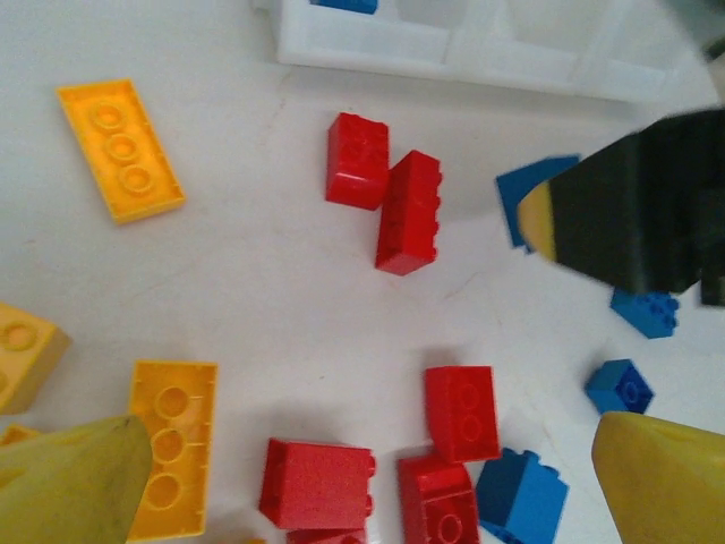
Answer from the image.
### Which is the more distant of the point at [518, 133] and the point at [499, 66]?
(a) the point at [518, 133]
(b) the point at [499, 66]
a

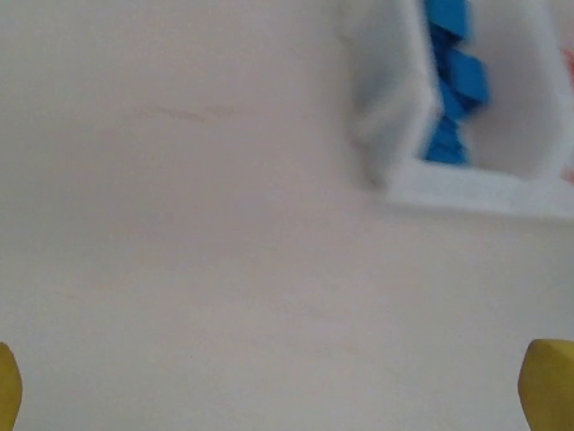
### Which is the more distant of the point at [251, 345] and the point at [345, 10]?
(a) the point at [345, 10]
(b) the point at [251, 345]
a

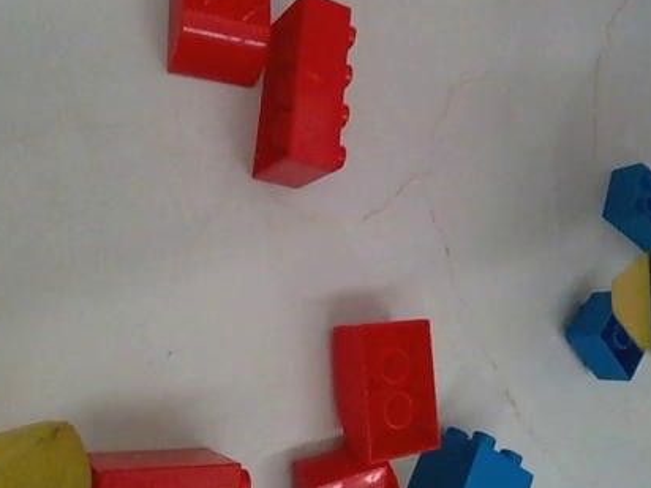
### Which is the more distant of the point at [471, 161] and the point at [462, 469]?
(a) the point at [471, 161]
(b) the point at [462, 469]
a

